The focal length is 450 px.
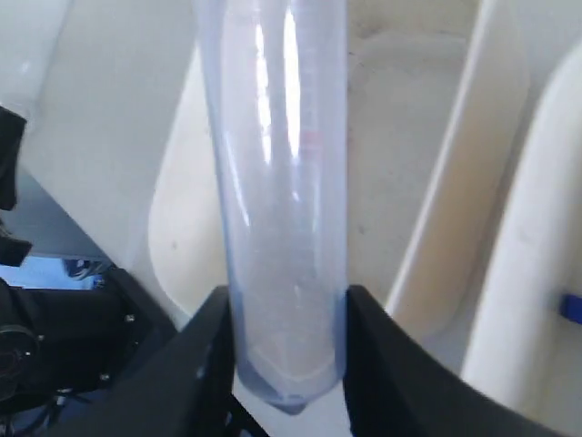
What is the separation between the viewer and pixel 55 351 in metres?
0.41

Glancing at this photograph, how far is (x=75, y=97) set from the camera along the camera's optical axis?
2.284 feet

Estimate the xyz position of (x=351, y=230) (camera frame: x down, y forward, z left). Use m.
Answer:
(0.026, 0.363, -0.050)

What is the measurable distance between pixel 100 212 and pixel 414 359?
0.59 metres

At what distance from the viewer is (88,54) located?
691 mm

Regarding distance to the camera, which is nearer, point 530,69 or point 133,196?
point 530,69

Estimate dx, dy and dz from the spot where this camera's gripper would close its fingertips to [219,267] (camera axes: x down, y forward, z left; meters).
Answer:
(0.016, 0.193, 0.048)

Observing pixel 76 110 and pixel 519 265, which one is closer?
pixel 519 265

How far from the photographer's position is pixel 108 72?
0.65 m

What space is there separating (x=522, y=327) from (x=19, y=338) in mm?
383

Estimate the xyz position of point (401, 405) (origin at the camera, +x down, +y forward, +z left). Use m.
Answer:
(0.031, 0.068, -0.017)

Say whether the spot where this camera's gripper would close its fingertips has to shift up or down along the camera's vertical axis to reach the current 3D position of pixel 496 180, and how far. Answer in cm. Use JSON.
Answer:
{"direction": "up", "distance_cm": 4.4}

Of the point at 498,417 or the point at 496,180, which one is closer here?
the point at 498,417

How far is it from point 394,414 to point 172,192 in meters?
0.24

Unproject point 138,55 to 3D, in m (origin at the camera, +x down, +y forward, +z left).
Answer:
(-0.192, 0.604, 0.202)

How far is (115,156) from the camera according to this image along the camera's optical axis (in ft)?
1.98

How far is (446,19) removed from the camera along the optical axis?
0.32m

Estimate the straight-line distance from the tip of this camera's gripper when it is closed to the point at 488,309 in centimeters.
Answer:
14.5

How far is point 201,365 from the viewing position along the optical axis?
76mm

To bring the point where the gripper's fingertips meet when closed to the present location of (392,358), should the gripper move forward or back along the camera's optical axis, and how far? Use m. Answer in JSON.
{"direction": "back", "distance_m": 0.041}

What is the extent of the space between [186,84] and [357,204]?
164 millimetres

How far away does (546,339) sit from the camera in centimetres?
27.1

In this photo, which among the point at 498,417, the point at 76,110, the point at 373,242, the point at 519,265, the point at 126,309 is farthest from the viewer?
the point at 76,110

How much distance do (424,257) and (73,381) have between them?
1.275 ft

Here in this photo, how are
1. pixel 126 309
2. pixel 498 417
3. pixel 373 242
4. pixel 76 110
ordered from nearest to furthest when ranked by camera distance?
pixel 498 417 < pixel 373 242 < pixel 126 309 < pixel 76 110

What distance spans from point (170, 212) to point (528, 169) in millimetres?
211

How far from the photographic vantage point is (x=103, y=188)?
0.61 m
